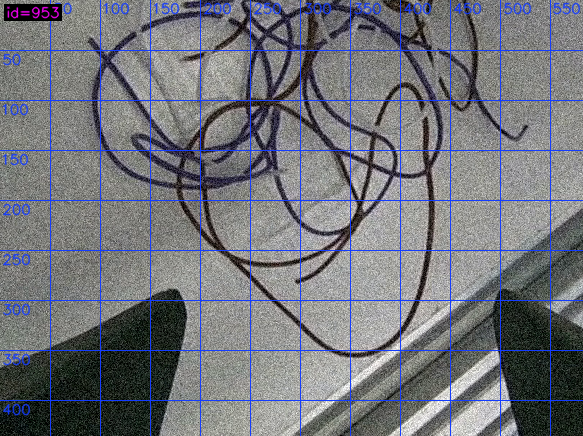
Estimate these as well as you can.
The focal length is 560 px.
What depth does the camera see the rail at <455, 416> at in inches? 11.7 inches.
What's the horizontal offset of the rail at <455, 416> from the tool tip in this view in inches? Right 2.8 inches.
